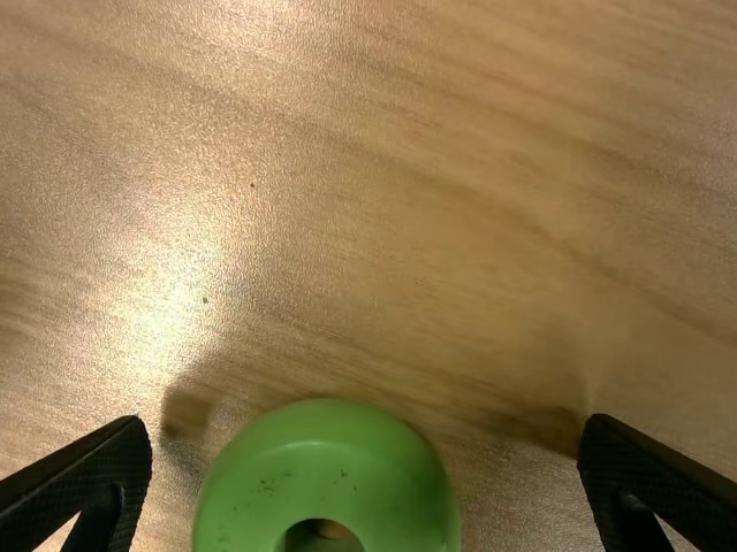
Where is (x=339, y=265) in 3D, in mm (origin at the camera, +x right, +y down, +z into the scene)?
(-5, -3, 96)

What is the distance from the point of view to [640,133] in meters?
0.090

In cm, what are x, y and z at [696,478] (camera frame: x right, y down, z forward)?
(4.8, 2.9, 6.3)

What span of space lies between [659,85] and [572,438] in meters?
0.076

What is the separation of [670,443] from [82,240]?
0.137 m

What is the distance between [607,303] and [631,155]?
31 mm

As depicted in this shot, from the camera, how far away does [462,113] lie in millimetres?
91

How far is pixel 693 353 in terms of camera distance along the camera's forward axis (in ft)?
0.308

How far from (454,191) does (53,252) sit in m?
0.089

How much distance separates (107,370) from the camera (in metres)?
0.101

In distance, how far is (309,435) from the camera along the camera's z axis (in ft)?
0.269

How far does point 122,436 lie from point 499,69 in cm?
10.4

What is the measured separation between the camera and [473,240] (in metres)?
0.094

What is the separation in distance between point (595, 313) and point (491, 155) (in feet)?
0.131

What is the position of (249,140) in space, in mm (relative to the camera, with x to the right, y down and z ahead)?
(-24, -29, 94)

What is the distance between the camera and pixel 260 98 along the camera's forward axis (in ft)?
0.306

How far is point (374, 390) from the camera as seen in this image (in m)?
0.098

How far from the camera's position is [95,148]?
0.315 ft
